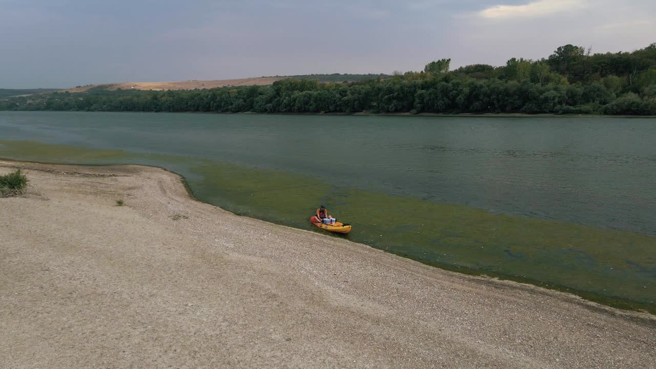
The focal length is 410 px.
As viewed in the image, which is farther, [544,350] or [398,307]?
[398,307]

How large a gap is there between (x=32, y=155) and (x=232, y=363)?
4159 cm

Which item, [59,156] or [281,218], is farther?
[59,156]

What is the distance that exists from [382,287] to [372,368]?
367 cm

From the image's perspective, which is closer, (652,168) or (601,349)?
(601,349)

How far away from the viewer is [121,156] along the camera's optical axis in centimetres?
3916

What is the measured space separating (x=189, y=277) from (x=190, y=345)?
11.2 ft

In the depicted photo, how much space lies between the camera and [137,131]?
69125 millimetres

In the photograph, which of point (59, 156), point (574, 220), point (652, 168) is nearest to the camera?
point (574, 220)

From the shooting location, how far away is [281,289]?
10.9 meters

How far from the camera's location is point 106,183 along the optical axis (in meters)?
24.8

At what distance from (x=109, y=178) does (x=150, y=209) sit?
33.2 feet

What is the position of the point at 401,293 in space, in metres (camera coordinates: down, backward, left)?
(2.92, -11.05, -1.96)

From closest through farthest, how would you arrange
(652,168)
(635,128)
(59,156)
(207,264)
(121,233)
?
(207,264) → (121,233) → (652,168) → (59,156) → (635,128)

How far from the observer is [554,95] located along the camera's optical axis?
71.8 metres

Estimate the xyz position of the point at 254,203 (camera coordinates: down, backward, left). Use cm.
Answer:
(99, -2125, 380)

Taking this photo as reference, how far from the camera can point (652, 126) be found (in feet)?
173

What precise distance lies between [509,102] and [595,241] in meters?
67.6

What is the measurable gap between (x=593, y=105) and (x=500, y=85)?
1554 centimetres

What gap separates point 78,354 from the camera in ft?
25.4

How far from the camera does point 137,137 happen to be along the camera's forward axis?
192 feet

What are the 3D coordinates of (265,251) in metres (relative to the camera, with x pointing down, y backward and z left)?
(2.25, -13.74, 2.08)

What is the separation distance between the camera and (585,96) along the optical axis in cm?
7319
